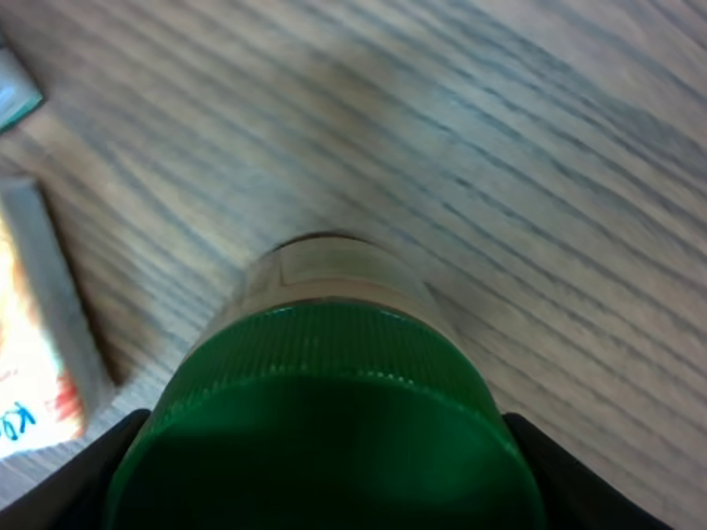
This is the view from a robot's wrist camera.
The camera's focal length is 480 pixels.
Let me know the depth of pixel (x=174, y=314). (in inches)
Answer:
Its depth is about 5.9 in.
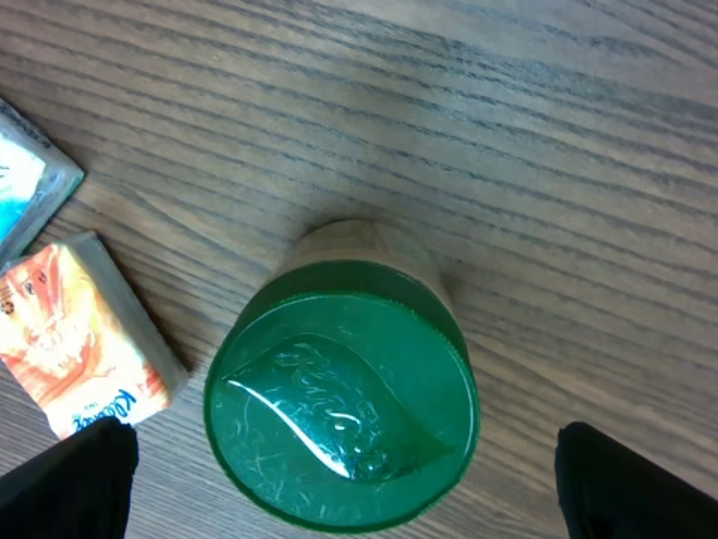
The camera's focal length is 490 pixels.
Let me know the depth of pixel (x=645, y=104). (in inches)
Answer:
Its depth is about 6.7 in.
